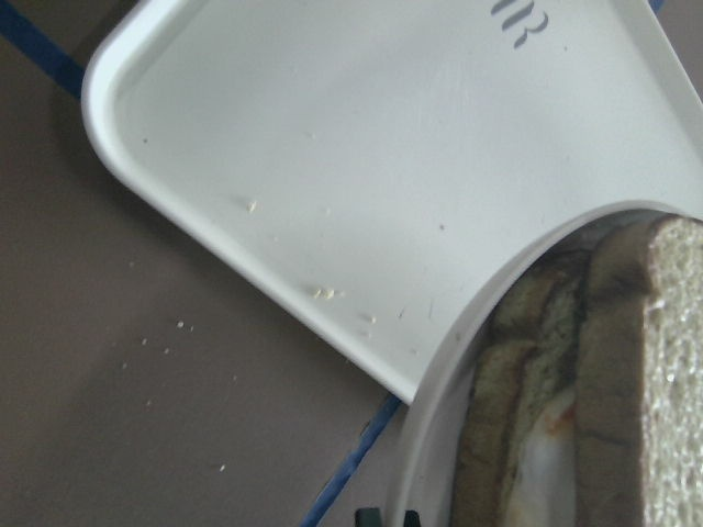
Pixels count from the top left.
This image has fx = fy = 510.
Point (444,306) lies at roughly eleven inches from the camera.
Judging by eye, point (569,88) is twelve inches from the camera.
In the comparison between point (602,75) and point (263,24), the closer to the camera is point (263,24).
Point (253,183) lies at roughly nine inches from the camera.
The z-distance from the camera to point (381,248) is ten inches.
The segment joining point (444,306) and point (253,183) has a length of five inches.
Point (126,453) is at a depth of eight inches.
